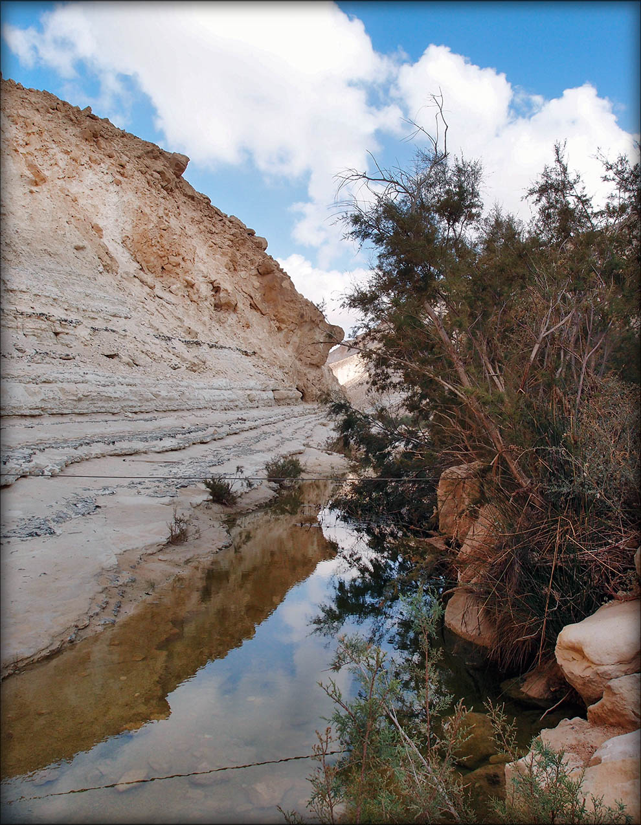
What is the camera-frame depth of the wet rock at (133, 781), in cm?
301.0
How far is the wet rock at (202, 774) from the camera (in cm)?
303.3
